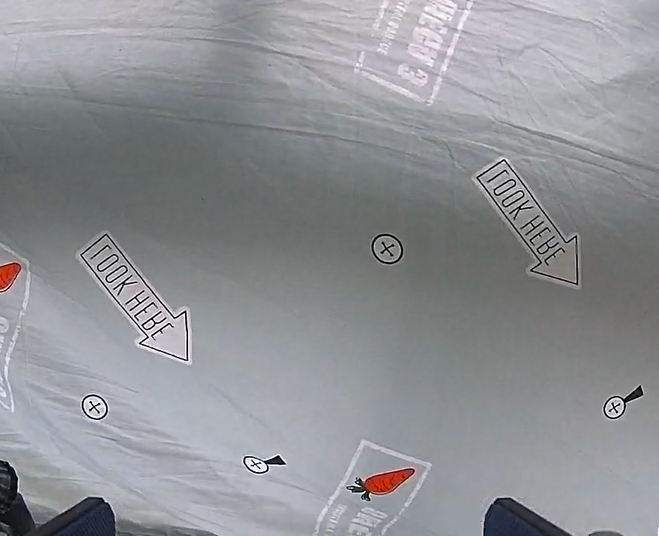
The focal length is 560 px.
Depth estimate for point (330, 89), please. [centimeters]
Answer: Roughly 53.1 centimeters from the viewpoint.
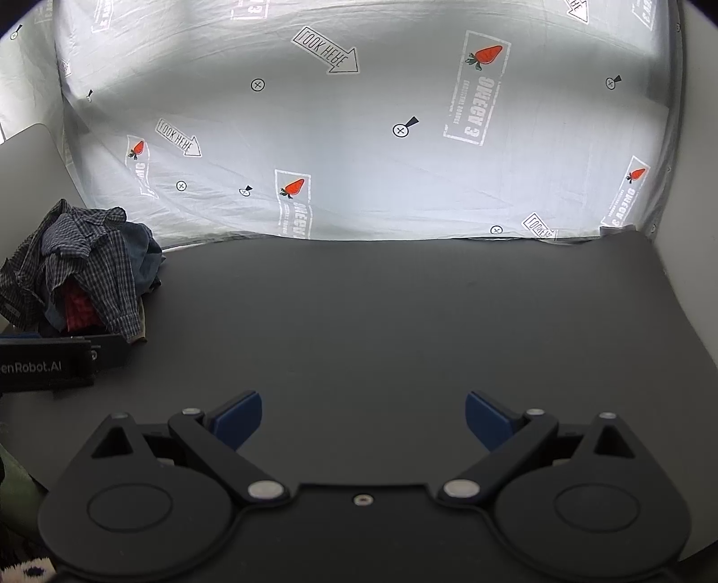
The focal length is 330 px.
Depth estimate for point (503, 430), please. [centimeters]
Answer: Roughly 9.7 centimeters from the viewpoint.
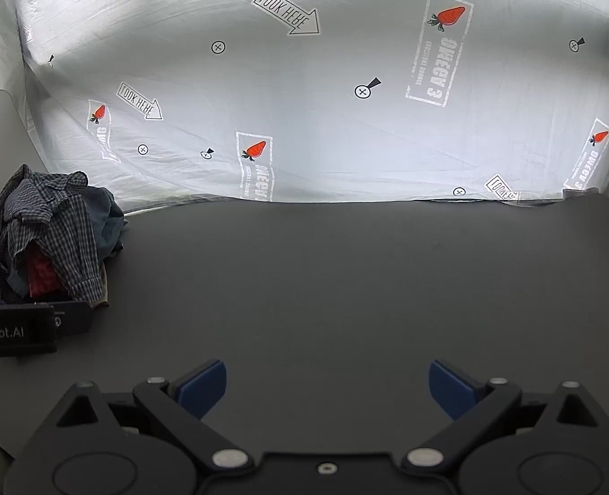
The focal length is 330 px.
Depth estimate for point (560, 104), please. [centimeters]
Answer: Roughly 52.1 centimeters from the viewpoint.
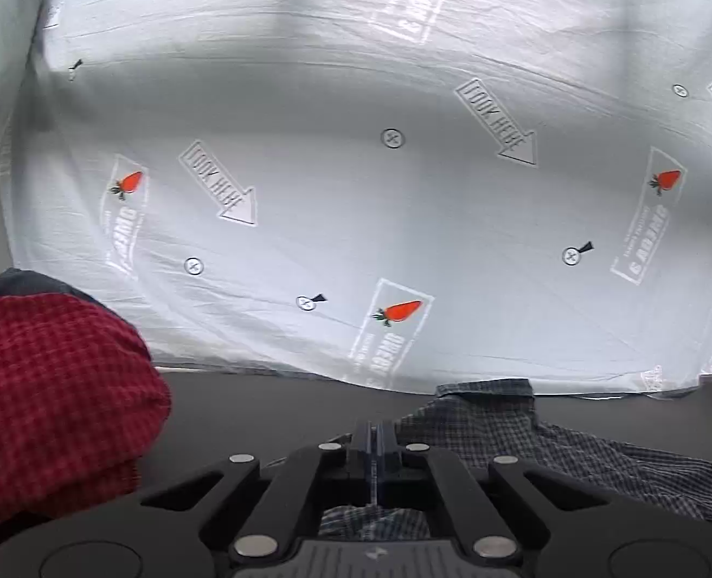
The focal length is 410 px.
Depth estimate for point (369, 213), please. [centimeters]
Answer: Roughly 55.4 centimeters from the viewpoint.
